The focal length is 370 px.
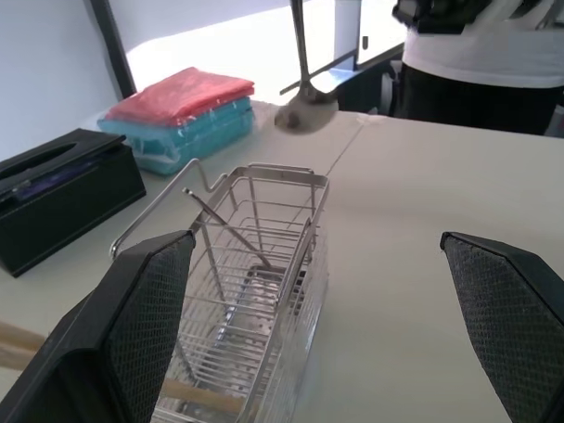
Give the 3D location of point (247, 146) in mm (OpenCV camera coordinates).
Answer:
(-61, -112, 637)

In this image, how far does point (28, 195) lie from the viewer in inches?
16.32

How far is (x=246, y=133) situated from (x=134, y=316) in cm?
62.7

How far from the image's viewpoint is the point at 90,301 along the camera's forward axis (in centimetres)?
6.4

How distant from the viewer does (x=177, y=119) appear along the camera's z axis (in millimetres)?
553

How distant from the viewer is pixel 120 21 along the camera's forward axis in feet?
2.757

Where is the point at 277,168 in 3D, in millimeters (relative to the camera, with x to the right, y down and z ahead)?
(-4, -35, 300)

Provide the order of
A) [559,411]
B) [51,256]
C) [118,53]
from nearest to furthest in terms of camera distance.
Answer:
[559,411] → [51,256] → [118,53]

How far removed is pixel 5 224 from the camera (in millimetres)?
400

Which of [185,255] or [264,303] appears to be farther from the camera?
[264,303]

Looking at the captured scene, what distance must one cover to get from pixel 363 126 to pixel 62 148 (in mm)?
491

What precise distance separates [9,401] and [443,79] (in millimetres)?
937

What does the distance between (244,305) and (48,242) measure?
0.277 metres

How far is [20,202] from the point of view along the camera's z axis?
1.340 ft

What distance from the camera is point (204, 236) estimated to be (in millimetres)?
268

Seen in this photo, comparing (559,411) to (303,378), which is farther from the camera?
(303,378)

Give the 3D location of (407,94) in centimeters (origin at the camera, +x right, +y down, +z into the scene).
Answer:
(31.2, -29.2, 91.1)

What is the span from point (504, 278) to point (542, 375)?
0.061 ft

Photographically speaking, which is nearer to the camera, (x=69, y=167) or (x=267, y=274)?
(x=267, y=274)

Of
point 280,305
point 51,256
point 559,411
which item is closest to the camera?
point 559,411

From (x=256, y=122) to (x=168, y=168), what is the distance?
0.224m

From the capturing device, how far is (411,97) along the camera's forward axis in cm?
90.2

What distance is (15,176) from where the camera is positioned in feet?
1.391
